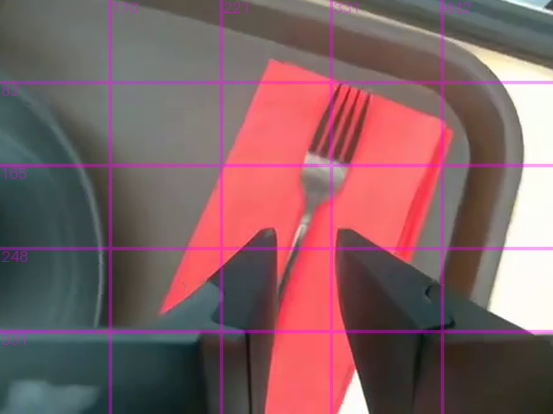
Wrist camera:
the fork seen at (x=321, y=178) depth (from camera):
0.239m
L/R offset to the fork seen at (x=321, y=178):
right 0.023m
